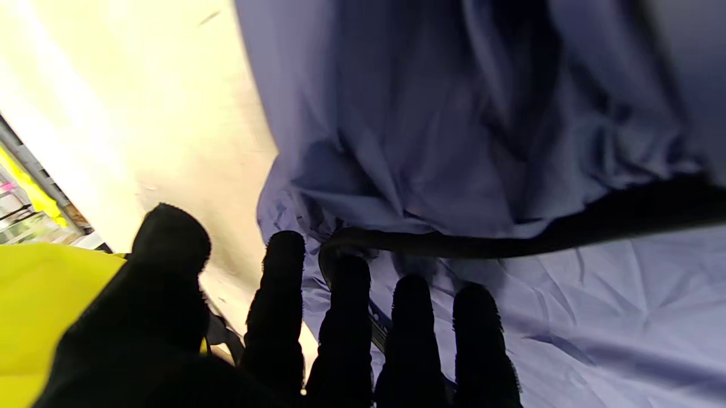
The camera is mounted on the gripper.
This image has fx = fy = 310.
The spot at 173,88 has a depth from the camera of 22 centimeters.
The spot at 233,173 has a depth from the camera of 24 centimeters.
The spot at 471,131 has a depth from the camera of 9 centimeters.
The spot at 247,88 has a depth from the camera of 17 centimeters.
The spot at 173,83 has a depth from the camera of 22 centimeters.
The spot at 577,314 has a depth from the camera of 10 centimeters.
